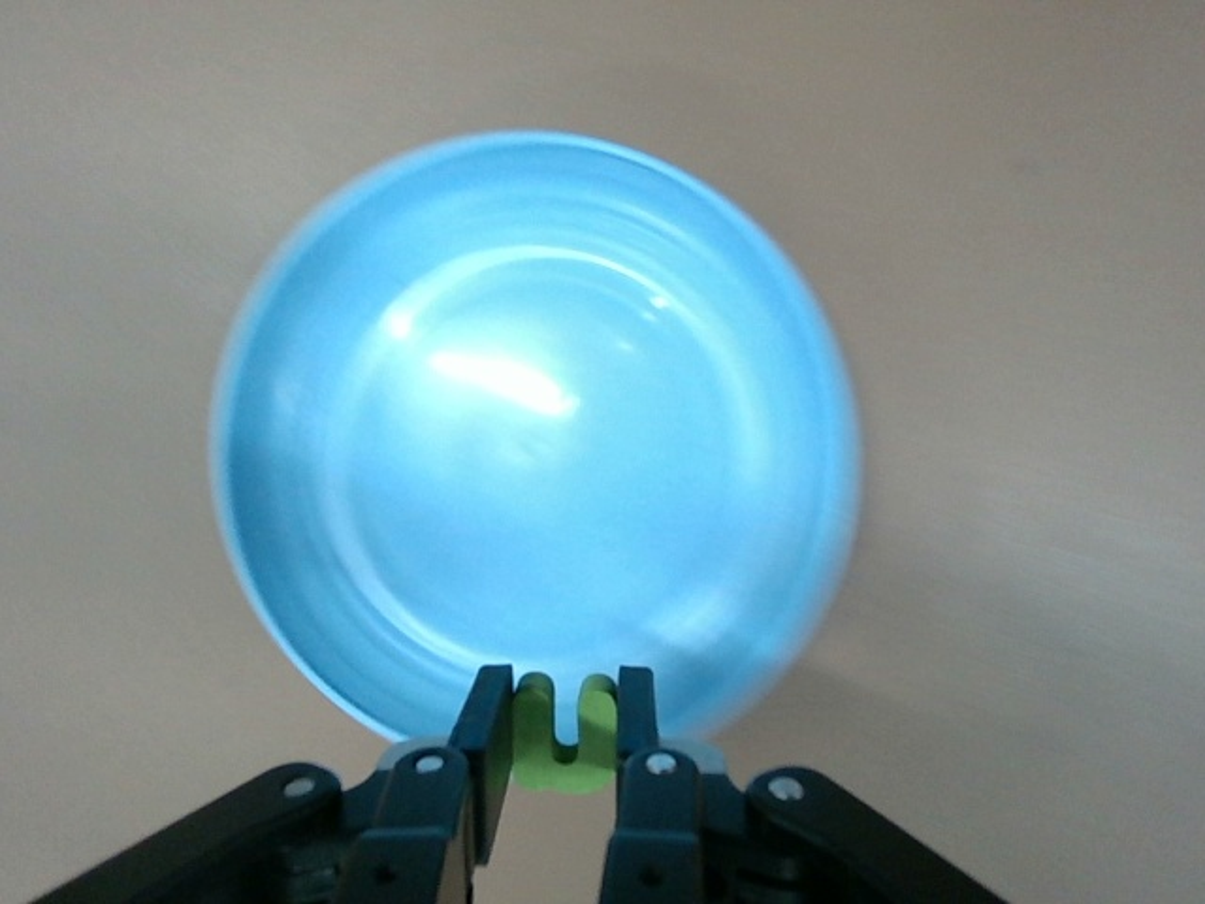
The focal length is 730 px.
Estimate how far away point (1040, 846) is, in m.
0.243
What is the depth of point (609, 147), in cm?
22.1
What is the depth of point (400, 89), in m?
0.252
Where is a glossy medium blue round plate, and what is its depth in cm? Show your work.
Position in the image: (533, 415)
Edges: (213, 435), (855, 435)
Span in the image = 855 - 213 = 642 px
Real span: about 20.2 cm
Depth = focal length * real span / span in the image = 730 * 20.2 / 642 = 23.0 cm
